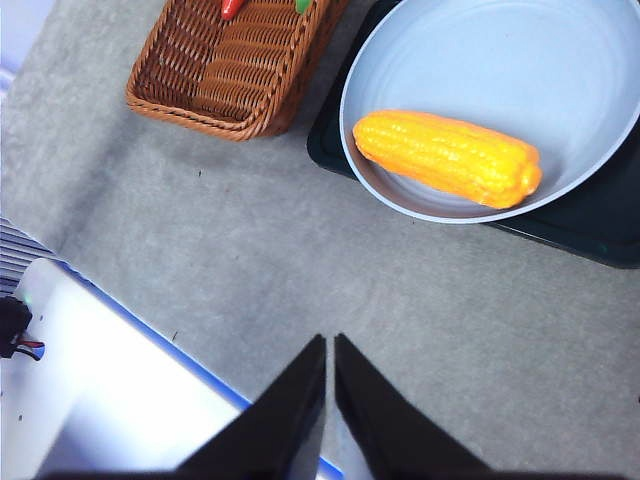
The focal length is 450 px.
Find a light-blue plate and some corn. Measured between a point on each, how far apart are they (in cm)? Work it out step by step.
Light-blue plate: at (499, 61), depth: about 32.7 cm
Corn: at (447, 156), depth: about 28.0 cm
Gap in the image plane: about 9.1 cm
Depth gap = 32.7 - 28.0 = 4.7 cm
Total distance = sqrt(gap in the image plane^2 + depth gap^2) = sqrt(9.1^2 + 4.7^2) = 10.2 cm
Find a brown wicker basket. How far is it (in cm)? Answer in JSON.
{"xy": [235, 71], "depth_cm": 46.0}
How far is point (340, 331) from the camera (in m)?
0.333
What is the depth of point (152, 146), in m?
0.500
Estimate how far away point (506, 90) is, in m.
0.318
